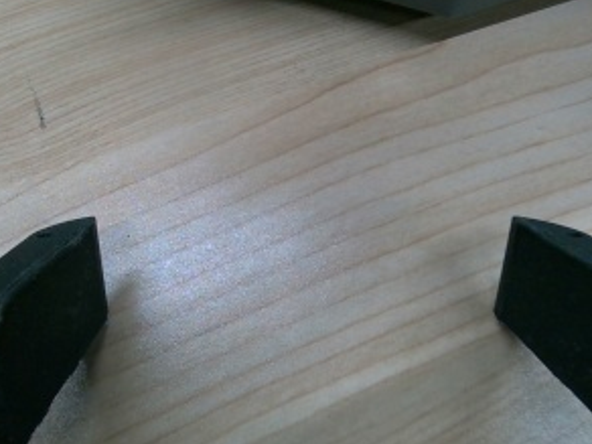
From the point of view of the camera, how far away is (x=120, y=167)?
0.088 m

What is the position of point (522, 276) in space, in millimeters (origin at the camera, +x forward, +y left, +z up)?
(67, -33, -8)

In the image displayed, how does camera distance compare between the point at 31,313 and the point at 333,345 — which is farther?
the point at 333,345

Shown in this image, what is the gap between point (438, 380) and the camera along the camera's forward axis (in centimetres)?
7.6

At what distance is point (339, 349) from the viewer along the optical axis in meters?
0.077

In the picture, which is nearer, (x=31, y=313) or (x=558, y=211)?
(x=31, y=313)

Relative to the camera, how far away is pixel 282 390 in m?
0.073

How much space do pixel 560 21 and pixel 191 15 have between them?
0.310 feet

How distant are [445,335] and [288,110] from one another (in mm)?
56

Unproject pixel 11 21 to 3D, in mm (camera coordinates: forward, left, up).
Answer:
(104, 72, 51)

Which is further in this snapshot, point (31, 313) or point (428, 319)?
point (428, 319)

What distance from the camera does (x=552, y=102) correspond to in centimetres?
10.5

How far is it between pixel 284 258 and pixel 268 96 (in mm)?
39

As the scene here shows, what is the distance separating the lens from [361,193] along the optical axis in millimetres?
90

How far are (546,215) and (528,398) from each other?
1.42 inches

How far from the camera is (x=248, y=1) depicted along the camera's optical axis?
11.3 centimetres

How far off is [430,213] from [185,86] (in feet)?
0.199

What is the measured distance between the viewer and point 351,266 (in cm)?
8.4

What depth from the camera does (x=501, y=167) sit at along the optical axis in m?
0.096

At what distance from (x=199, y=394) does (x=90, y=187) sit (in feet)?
0.151

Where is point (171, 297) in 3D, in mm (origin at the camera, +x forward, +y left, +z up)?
(78, 23, -14)
